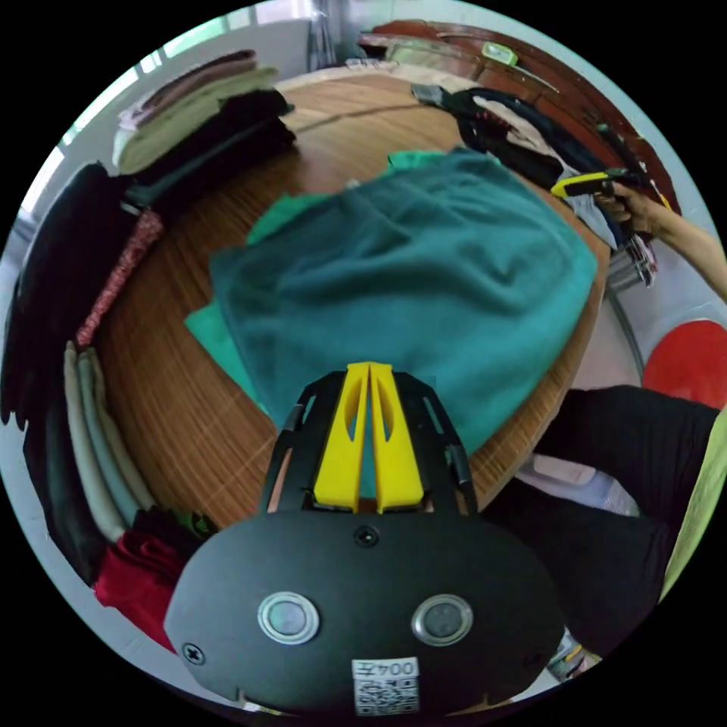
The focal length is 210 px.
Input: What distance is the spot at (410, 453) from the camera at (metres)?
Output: 0.075 m
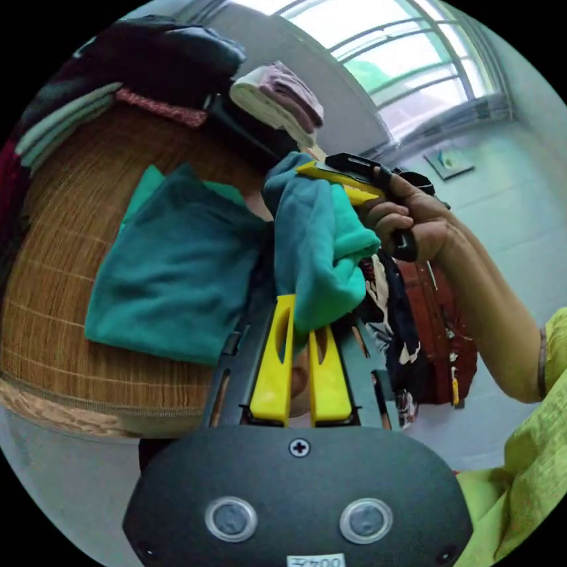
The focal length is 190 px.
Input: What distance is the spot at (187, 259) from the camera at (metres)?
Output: 0.333 m
